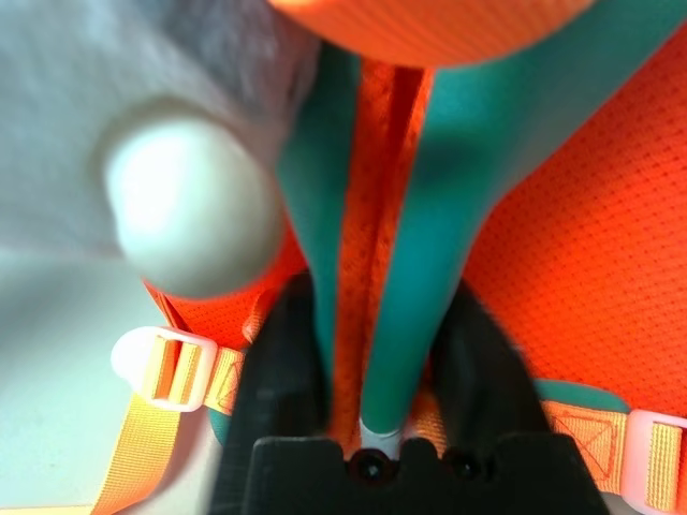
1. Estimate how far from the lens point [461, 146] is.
0.062 m
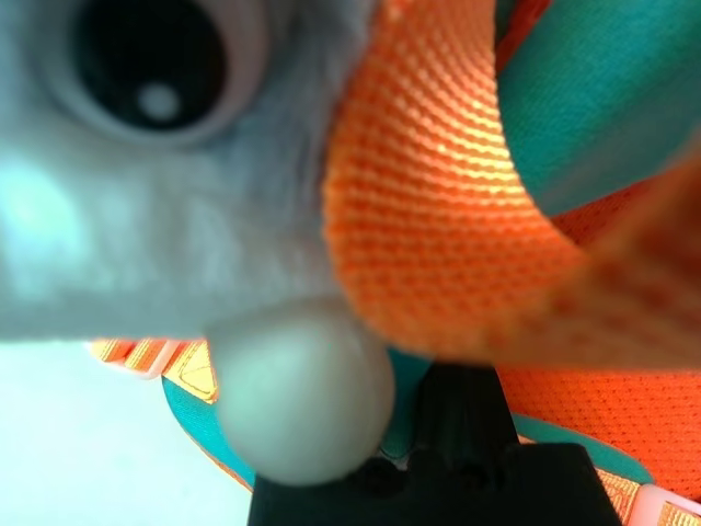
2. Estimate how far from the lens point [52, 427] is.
0.196 m
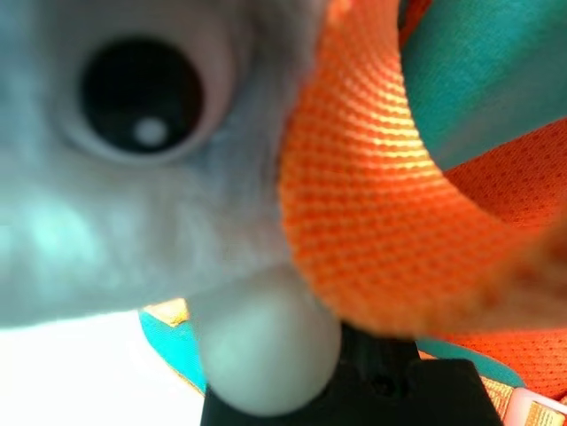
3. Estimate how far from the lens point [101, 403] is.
0.186 m
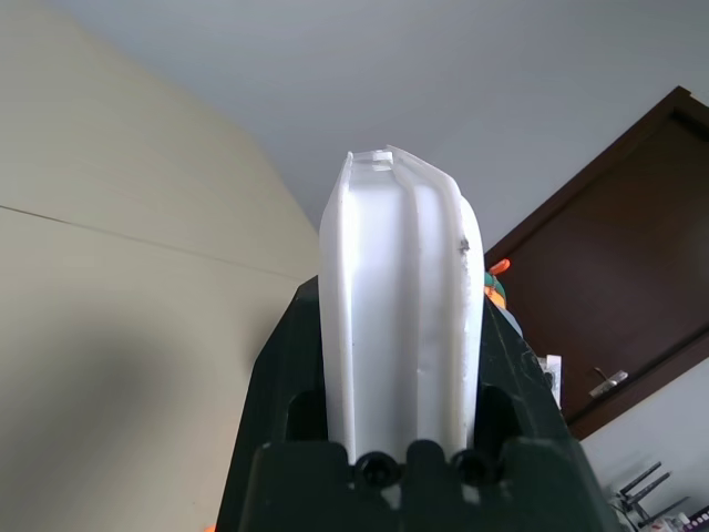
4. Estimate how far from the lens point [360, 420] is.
0.076 m
